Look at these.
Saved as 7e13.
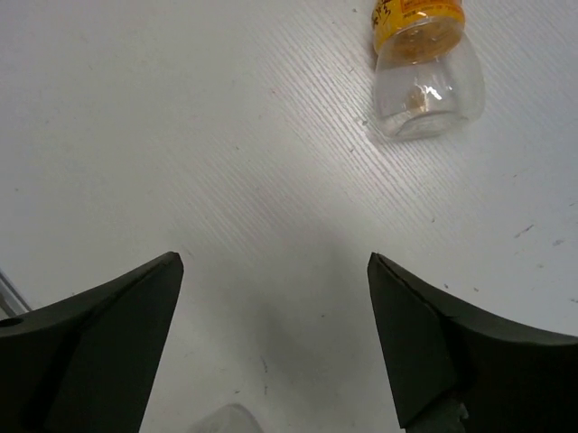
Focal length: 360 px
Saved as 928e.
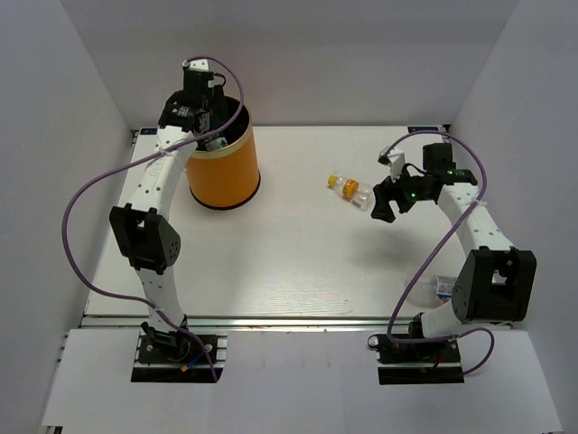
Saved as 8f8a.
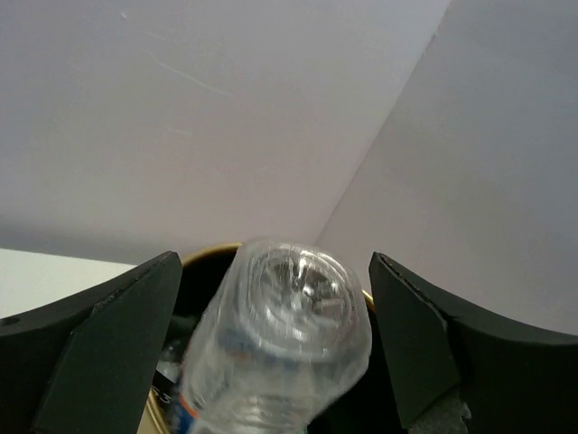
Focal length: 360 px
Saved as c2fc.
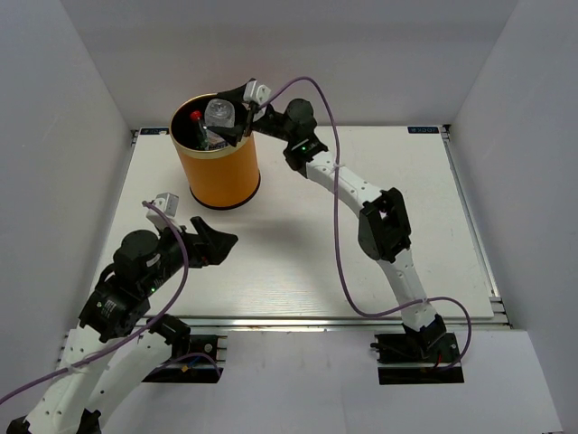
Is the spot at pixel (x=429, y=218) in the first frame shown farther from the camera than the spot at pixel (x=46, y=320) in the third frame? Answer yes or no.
yes
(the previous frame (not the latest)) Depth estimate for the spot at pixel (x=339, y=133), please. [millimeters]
598 mm
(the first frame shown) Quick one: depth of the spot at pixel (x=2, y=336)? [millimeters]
61 mm
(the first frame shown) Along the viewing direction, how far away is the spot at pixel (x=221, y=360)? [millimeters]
307 mm
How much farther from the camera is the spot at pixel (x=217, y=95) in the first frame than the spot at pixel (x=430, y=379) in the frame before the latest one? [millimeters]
196 mm
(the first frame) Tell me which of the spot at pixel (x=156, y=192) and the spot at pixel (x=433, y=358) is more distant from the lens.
the spot at pixel (x=156, y=192)
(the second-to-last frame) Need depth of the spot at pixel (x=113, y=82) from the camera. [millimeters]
460 mm
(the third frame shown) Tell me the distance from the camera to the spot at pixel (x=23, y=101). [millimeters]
444 mm
